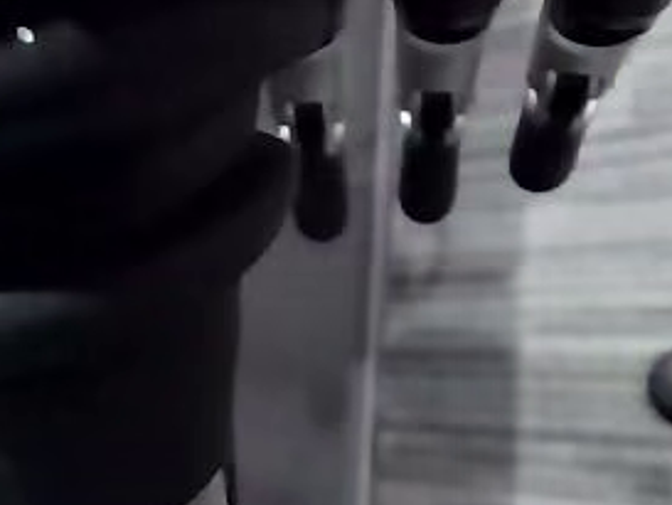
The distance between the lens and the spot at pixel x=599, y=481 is 55.7 centimetres.
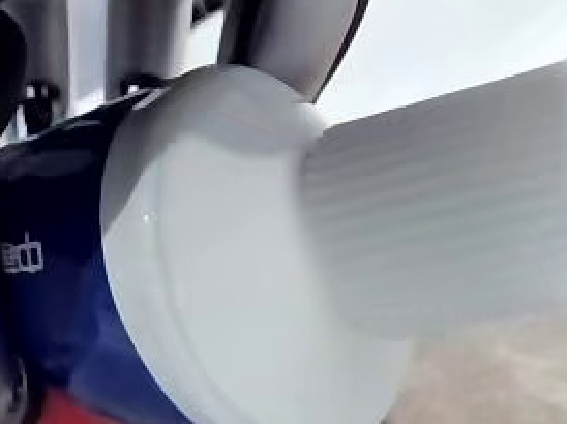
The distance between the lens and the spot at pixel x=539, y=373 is 11.5 centimetres.
